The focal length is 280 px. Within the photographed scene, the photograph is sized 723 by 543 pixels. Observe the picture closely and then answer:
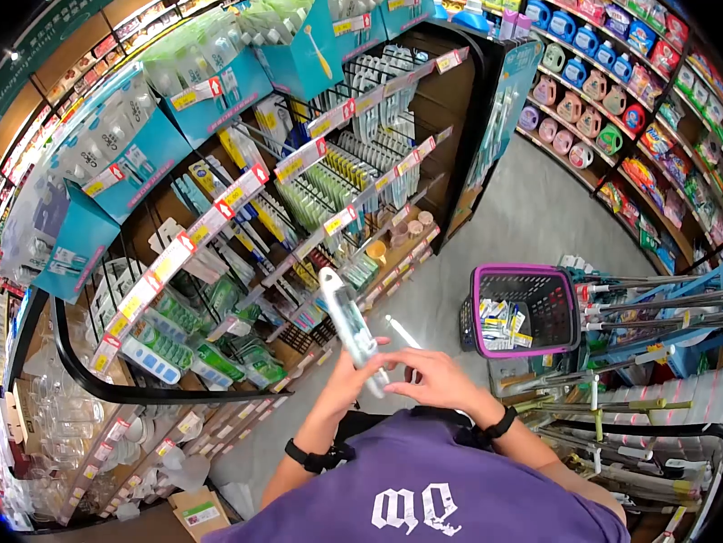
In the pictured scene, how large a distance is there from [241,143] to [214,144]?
0.257ft

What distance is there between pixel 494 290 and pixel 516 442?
1.335 metres

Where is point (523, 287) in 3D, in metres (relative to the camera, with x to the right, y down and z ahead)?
(0.948, 0.086, 1.438)

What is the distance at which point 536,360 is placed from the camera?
1.474 meters

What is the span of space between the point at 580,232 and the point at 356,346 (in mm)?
2483

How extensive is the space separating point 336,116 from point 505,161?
89.05 inches

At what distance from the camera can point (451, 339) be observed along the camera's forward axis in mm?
1578

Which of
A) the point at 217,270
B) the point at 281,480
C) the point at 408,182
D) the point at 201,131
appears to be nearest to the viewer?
the point at 281,480

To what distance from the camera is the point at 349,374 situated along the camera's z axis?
396 mm

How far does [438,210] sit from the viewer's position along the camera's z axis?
4.373ft

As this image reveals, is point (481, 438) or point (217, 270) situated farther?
point (217, 270)

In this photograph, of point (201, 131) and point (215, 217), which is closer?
point (215, 217)

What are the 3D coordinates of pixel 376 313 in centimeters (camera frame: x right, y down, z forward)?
(8.5, 24.1, 158.5)

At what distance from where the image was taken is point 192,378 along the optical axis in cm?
69.1

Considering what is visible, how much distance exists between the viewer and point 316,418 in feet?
1.219

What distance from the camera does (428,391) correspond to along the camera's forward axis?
0.378 meters

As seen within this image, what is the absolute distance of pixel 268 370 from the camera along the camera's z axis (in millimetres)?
1025

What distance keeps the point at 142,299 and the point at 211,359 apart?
1.473 feet

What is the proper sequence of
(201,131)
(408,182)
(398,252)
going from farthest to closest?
(398,252), (408,182), (201,131)

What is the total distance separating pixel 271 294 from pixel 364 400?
82.0cm

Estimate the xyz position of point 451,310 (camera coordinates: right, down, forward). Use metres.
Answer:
(0.557, 0.237, 1.653)

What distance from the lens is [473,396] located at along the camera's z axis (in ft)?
1.218
